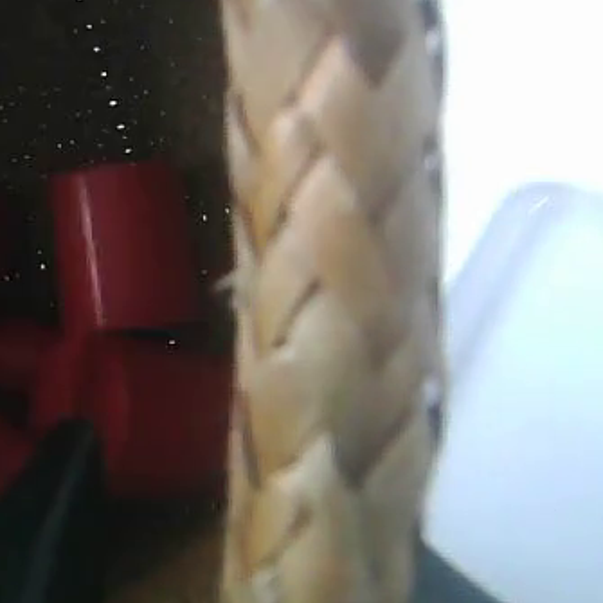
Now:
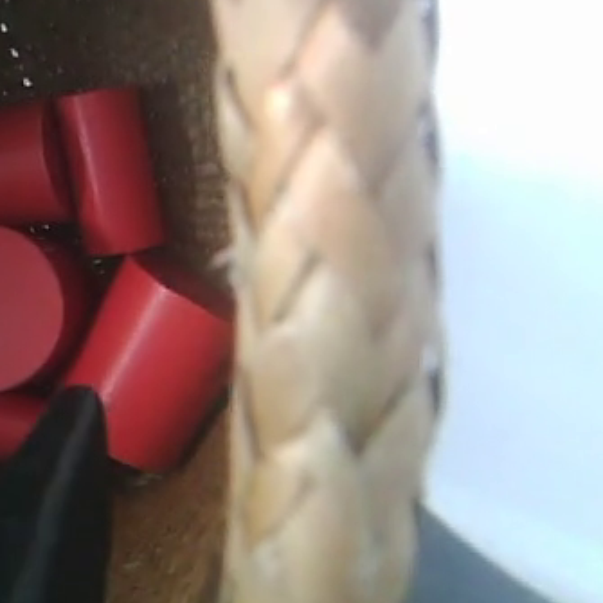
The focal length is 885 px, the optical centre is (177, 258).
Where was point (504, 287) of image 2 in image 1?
[588, 566]
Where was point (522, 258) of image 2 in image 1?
out of view
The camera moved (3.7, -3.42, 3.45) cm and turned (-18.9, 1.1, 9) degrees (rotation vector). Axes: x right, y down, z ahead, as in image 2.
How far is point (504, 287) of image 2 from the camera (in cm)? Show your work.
Same point in image 1: (588, 566)
Lens distortion: small
With the camera's turn undone = (588, 566) rotated by (18.9, -1.1, -9) degrees = (568, 200)
Shift in y = 200 - 287 = -87 px
Pixels from centre = 200 - 258 = -58 px
Depth = (focal length × move down - pixels from centre × move ahead) / shift = (885 × (-3.42) - (-58) × 3.45) / (-87) = (-3026.7 - (-200.1)) / (-87) = -2826.6 / (-87) = 32.5 cm
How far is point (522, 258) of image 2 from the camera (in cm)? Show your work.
Same point in image 1: out of view, so can't triangulate
Estimated depth ≈ 31.7 cm
